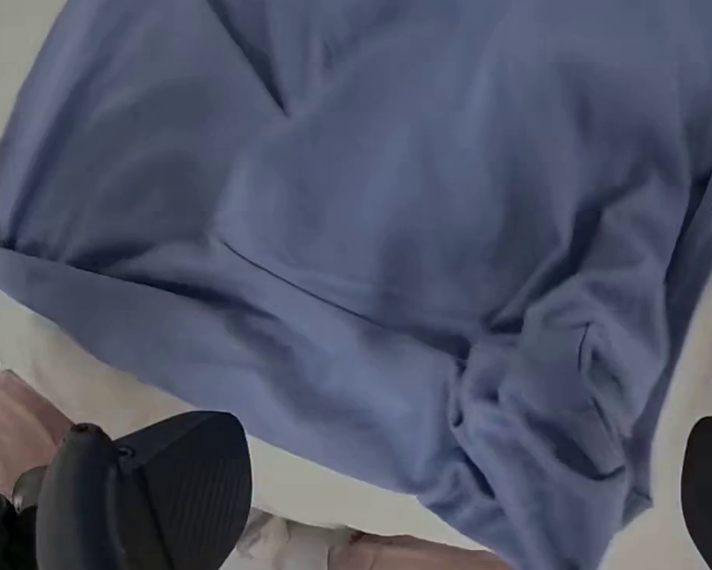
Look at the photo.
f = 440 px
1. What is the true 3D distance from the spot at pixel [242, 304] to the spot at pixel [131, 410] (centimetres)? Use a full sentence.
In the real scene, the spot at pixel [242, 304] and the spot at pixel [131, 410] are separated by 11.9cm, point to point.
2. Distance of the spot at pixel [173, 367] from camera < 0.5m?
Yes
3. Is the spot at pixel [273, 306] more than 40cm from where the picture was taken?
No
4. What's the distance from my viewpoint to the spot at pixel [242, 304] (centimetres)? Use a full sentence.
The depth of the spot at pixel [242, 304] is 21.2cm.
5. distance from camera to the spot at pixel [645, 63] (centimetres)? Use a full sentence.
The distance from the camera to the spot at pixel [645, 63] is 14.0cm.
